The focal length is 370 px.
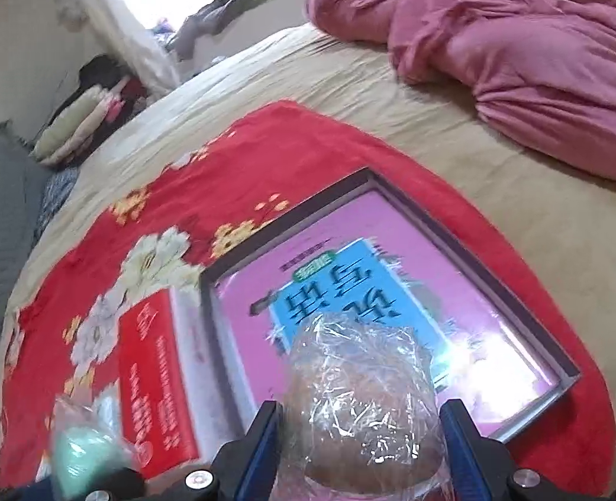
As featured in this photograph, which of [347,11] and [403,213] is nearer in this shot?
[403,213]

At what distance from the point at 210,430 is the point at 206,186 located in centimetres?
46.8

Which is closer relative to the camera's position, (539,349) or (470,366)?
(539,349)

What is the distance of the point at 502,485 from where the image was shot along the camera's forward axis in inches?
2.35

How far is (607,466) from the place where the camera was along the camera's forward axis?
0.507 ft

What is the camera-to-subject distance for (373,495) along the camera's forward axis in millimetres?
86

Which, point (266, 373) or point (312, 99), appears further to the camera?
point (312, 99)

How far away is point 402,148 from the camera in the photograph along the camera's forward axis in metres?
0.461

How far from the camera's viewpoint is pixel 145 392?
241mm

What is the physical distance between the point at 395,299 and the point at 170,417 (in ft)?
0.659

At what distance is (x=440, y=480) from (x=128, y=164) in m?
1.190

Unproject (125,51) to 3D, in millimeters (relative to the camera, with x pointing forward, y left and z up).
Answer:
(2032, 1308, 1424)

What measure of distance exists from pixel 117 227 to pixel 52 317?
0.758ft

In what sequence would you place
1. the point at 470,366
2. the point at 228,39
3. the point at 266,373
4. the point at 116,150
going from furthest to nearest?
the point at 228,39 > the point at 116,150 > the point at 266,373 > the point at 470,366

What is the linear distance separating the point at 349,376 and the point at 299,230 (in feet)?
1.017

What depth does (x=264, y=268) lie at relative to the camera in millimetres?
393

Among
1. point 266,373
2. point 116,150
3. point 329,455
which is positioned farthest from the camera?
point 116,150

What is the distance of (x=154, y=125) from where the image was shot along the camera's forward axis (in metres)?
1.279

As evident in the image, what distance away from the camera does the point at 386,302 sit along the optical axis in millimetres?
298

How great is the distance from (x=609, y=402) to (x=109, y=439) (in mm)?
304

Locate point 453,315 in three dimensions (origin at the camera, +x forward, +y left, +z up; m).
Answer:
(0.263, -0.113, -0.049)

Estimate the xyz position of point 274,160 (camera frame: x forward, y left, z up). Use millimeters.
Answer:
(568, 56, 144)

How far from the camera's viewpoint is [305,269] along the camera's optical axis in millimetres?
366
